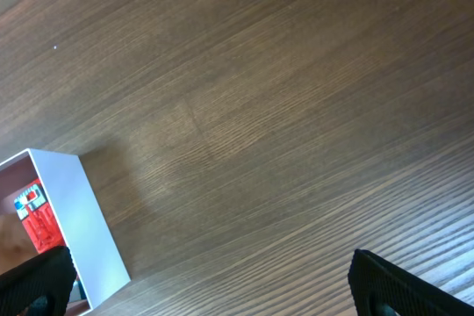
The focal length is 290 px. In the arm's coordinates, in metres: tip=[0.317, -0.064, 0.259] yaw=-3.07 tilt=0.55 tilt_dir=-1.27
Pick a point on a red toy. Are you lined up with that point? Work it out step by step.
Red toy: pixel (32, 206)
Spot straight below the gripper: (241, 205)
Error right in the image ~ -0.244 m
Error up in the image ~ 0.000 m
Image right, in the arm's axes = (cos(yaw), sin(yaw)) = (cos(-3.07), sin(-3.07)) = (-0.997, -0.072)
Image up, in the arm's axes = (-sin(yaw), cos(yaw)) = (0.072, -0.997)
Move = error right * image right + error up * image up = -0.244 * (-0.997, -0.072) + 0.000 * (0.072, -0.997) = (0.243, 0.018) m
Target = tip + move = (0.317, -0.064) + (0.243, 0.018) = (0.560, -0.046) m
Distance to move = sqrt(0.243**2 + 0.018**2) = 0.244 m
Lined up (within 0.02 m)? 0.244 >= 0.02, so no
